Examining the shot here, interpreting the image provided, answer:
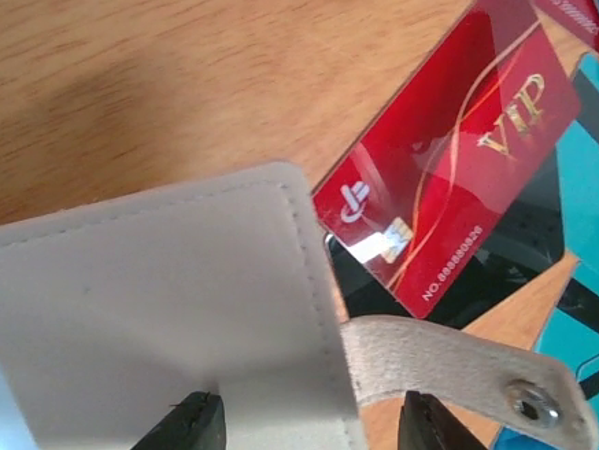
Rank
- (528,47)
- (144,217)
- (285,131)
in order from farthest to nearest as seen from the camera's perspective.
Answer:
1. (528,47)
2. (285,131)
3. (144,217)

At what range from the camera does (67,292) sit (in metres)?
0.087

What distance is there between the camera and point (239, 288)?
9.1 centimetres

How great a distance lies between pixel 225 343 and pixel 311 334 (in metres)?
0.015

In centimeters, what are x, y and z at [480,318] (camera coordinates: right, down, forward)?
(5.9, 3.0, 17.2)

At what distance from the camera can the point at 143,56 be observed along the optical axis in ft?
0.338

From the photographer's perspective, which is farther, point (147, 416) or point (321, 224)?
point (321, 224)

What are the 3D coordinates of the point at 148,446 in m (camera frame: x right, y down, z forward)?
(-0.020, 0.030, 0.071)

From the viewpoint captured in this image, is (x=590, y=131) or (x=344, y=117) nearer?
(x=344, y=117)

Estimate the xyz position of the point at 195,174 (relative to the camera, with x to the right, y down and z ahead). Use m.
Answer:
(-0.022, -0.011, 0.114)

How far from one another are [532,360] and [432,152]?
0.224ft

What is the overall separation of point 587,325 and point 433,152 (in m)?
0.114

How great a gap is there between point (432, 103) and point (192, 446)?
0.102 metres

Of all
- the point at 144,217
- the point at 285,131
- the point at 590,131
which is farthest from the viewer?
the point at 590,131

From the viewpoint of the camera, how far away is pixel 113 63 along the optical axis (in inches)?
3.97

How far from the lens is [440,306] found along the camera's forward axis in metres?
0.159

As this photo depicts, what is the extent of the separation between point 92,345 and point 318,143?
67 mm

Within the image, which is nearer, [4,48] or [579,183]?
[4,48]

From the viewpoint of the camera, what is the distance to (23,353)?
89mm

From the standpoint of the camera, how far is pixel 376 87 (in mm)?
130

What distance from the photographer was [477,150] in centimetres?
15.0

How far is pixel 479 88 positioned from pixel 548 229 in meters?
0.060

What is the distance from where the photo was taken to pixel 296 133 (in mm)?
123
